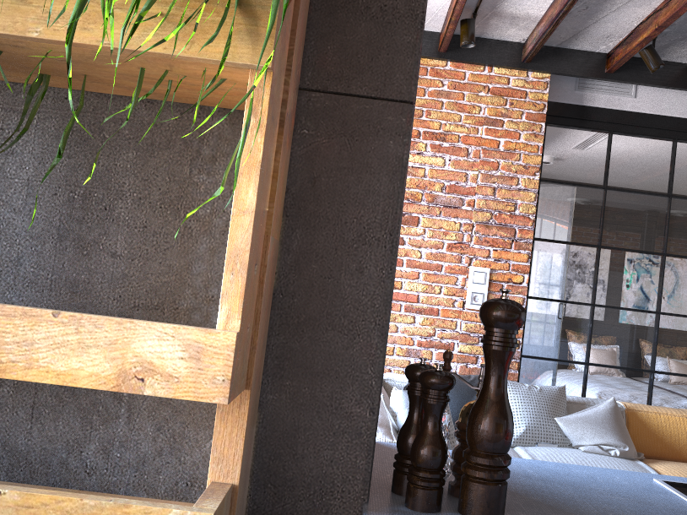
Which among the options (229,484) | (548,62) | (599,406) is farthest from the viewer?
(548,62)

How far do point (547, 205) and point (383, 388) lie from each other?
1.69 m

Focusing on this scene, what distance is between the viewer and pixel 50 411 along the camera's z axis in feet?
3.05

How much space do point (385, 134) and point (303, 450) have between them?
0.40 metres

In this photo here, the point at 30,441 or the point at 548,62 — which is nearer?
the point at 30,441

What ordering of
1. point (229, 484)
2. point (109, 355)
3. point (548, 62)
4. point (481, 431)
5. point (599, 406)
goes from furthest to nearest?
point (548, 62) → point (599, 406) → point (481, 431) → point (229, 484) → point (109, 355)

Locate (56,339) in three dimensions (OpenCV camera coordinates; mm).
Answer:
(-272, 78, 720)

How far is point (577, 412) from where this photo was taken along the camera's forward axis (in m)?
4.00

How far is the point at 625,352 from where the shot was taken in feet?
15.4

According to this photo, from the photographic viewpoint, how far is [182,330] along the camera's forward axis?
0.72 m

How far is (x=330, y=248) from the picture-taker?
0.93 m

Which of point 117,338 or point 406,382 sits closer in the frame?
point 117,338

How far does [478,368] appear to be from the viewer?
4.51 metres

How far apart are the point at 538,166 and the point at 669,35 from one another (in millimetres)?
1027

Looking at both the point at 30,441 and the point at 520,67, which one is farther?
the point at 520,67

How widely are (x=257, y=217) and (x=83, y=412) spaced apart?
1.20 feet

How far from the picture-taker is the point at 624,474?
1268mm

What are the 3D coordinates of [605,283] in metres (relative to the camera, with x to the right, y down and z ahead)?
(1.67, 0.16, 4.72)

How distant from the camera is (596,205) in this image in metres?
4.74

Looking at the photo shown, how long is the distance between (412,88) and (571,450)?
128 inches

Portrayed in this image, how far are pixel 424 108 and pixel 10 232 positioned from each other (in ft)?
12.7

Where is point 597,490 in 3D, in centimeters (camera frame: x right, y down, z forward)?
(38, 35, 113)

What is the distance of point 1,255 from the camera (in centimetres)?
94
